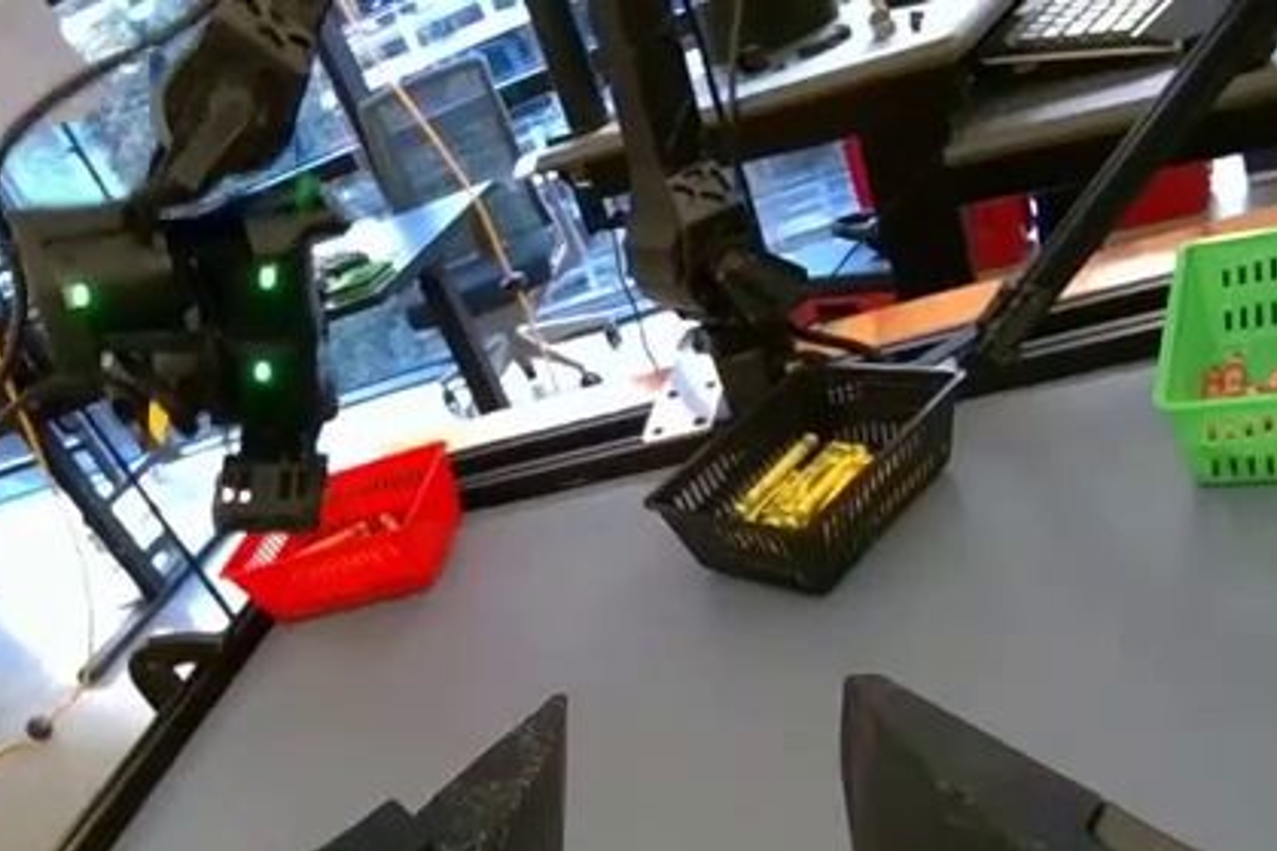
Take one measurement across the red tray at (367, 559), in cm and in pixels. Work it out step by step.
True size ≈ 17.0 cm
Edges: (224, 575), (458, 508)
Size in pixels = √((458 − 224)² + (575 − 508)²) = 243 px
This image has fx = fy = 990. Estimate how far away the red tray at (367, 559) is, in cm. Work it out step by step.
Depth = focal length × true size ÷ size in pixels = 990 × 17.0 ÷ 243 = 69.3 cm
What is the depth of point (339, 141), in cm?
316.0
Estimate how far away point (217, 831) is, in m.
0.537
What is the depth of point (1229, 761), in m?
0.347
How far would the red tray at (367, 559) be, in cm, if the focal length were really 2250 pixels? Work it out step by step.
Depth = focal length × true size ÷ size in pixels = 2250 × 17.0 ÷ 243 = 157.4 cm
